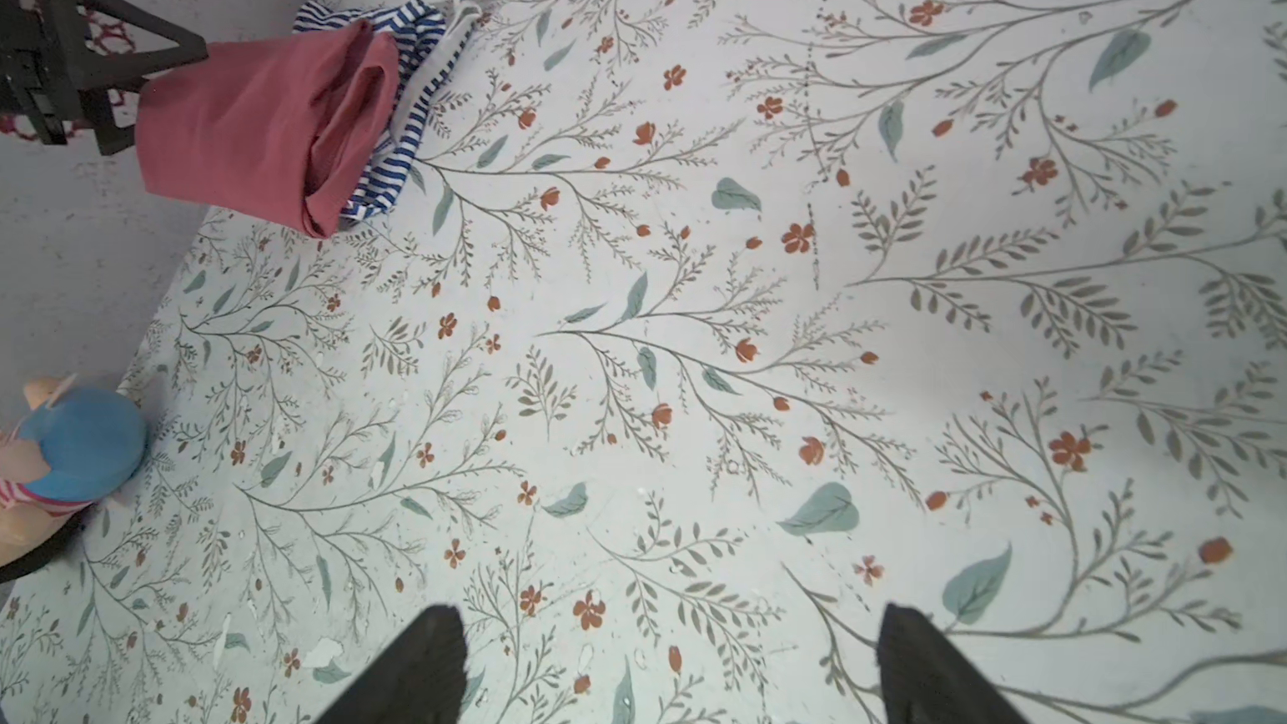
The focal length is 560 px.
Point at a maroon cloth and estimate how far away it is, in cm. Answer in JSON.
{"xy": [263, 123], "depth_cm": 42.3}
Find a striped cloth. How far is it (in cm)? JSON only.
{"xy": [414, 23], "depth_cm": 45.0}
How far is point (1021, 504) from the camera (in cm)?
21.7
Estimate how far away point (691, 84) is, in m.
0.356
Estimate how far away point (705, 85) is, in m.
0.350
